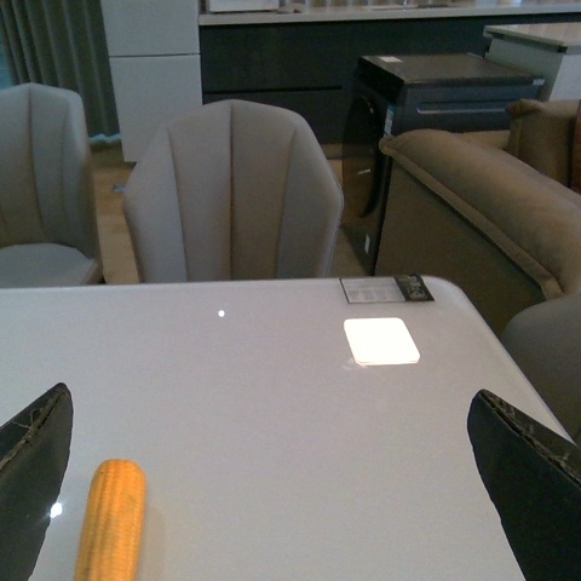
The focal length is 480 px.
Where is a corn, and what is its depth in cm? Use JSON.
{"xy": [110, 541], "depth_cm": 37.1}
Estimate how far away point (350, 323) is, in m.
0.727
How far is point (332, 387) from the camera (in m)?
0.613
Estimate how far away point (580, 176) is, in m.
1.355
